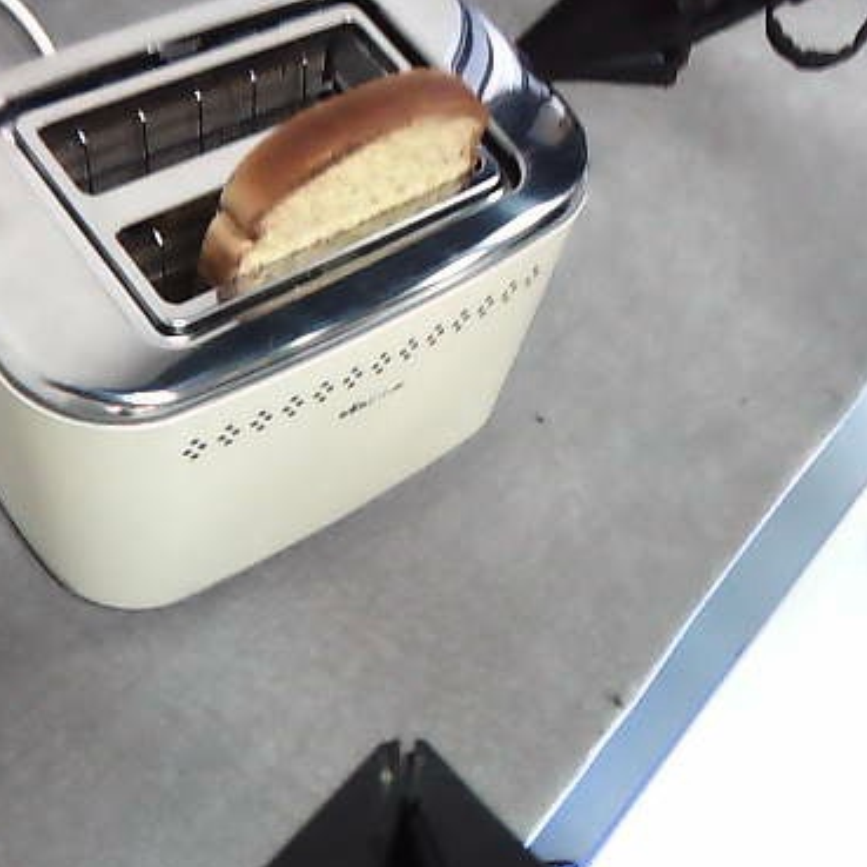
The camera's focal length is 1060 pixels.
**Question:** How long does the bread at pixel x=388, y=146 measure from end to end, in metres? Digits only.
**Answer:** 0.104

